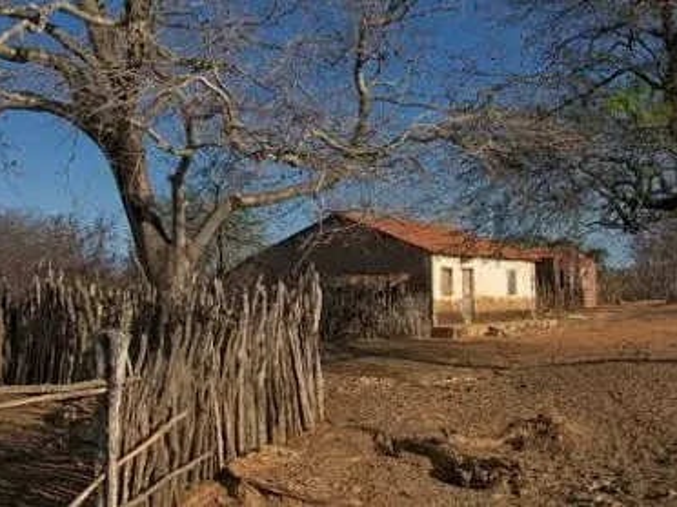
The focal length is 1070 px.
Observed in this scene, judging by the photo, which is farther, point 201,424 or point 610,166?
point 610,166

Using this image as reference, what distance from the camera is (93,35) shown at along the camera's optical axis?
9684 millimetres

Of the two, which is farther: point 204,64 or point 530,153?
point 530,153

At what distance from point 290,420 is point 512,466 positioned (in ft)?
5.67

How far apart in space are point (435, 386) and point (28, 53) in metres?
5.29

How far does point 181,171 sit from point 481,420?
3.50m

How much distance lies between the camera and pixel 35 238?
26097 mm

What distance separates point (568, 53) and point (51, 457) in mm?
7079

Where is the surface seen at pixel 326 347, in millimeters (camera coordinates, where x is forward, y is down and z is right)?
(17187, 1515, -189)

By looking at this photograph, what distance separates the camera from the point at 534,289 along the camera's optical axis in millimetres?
32854

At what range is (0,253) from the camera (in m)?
24.3

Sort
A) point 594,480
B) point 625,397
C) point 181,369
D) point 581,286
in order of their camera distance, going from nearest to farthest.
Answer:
point 181,369 → point 594,480 → point 625,397 → point 581,286

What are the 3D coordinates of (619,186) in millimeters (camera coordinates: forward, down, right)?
(12091, -758, 3164)

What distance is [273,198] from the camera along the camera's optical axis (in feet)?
33.9

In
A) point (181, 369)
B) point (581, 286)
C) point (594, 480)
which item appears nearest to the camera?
point (181, 369)

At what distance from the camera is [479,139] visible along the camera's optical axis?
33.7 ft

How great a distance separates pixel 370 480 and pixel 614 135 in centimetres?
530

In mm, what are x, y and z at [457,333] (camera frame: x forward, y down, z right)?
(20707, 1544, 2298)

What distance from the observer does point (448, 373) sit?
12.5 metres

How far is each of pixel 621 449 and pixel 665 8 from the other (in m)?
4.86

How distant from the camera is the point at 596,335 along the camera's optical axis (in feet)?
68.8

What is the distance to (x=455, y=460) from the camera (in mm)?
8056

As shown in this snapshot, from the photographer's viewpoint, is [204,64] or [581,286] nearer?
[204,64]
